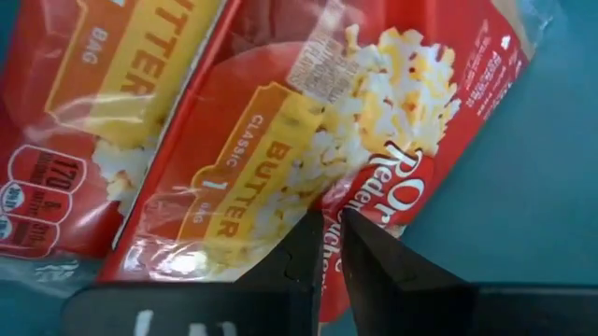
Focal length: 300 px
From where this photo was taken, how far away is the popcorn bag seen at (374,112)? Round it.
9 centimeters

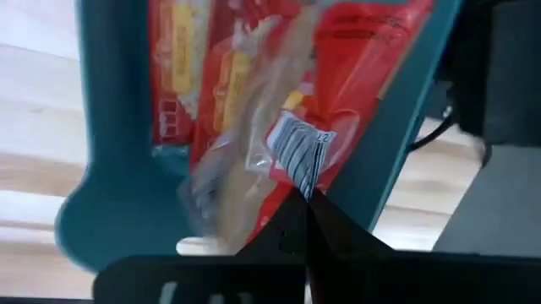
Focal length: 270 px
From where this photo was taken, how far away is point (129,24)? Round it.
20 centimeters

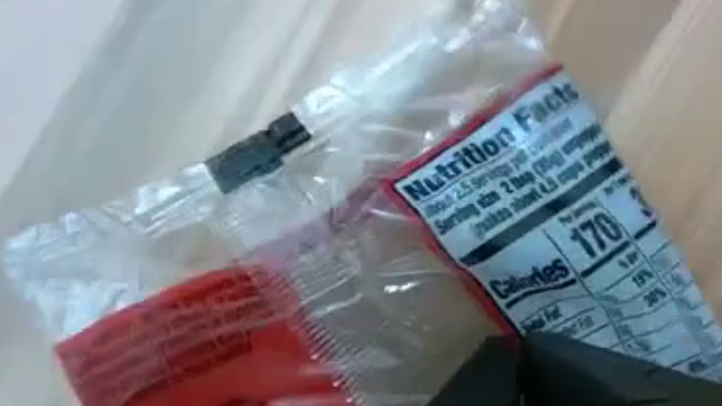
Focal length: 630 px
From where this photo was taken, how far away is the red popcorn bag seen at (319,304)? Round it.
11 centimeters

